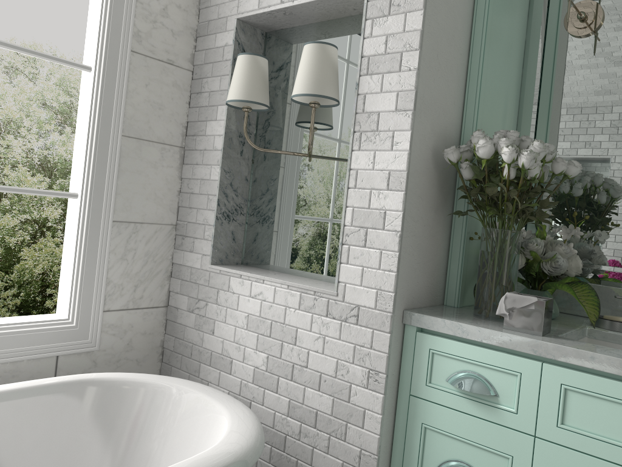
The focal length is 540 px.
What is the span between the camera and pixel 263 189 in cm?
244

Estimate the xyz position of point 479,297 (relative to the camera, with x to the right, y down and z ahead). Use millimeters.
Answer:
(568, 290, 1814)

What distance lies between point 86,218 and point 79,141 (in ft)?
1.05

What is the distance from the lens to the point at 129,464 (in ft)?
6.19

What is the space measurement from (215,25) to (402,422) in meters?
1.85

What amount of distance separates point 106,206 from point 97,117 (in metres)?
0.37

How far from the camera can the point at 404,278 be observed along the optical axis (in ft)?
5.92

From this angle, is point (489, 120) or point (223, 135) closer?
point (489, 120)

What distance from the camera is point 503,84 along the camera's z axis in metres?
2.18

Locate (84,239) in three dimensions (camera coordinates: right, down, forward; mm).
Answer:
(-926, 116, 2197)

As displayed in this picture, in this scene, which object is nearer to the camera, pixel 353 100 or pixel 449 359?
pixel 449 359

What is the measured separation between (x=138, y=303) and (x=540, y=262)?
1684mm

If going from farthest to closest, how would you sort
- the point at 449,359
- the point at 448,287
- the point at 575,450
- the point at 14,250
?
the point at 14,250 > the point at 448,287 > the point at 449,359 > the point at 575,450

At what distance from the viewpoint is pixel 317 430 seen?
1926mm

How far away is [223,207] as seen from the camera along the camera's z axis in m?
2.39

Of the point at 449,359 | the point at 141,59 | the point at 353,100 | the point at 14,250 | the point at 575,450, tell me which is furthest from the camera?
the point at 14,250

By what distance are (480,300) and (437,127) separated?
62 centimetres

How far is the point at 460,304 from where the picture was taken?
201 centimetres

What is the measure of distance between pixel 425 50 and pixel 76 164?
1457 millimetres

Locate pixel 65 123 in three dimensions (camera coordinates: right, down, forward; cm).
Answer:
(-328, -117, 719)

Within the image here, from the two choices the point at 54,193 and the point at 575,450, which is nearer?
the point at 575,450

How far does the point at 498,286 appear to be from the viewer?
1775 mm

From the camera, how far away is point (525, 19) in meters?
2.31
